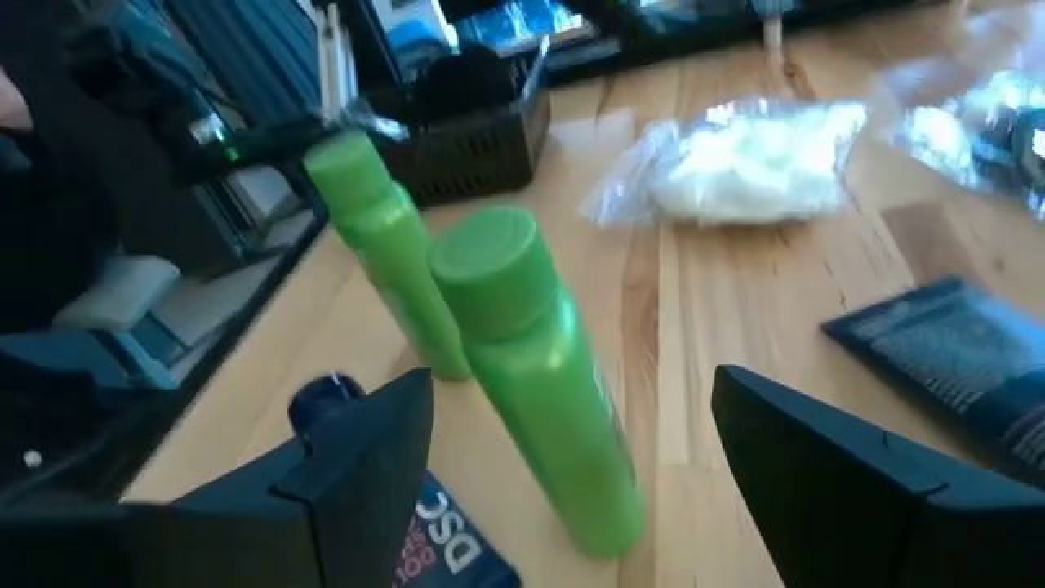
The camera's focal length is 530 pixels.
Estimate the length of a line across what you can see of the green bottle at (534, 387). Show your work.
Real size ≈ 2.4 cm
Edge pixels: (493, 405), (596, 363)
Size in the image = √((596 − 493)² + (405 − 363)²) = 111 px
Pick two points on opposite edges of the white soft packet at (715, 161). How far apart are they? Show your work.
Real size ≈ 11.1 cm
Edge pixels: (616, 165), (846, 158)
Size in the image = √((846 − 616)² + (165 − 158)²) = 230 px
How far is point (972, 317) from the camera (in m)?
0.152
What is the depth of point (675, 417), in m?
0.171
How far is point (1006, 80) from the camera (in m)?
0.245
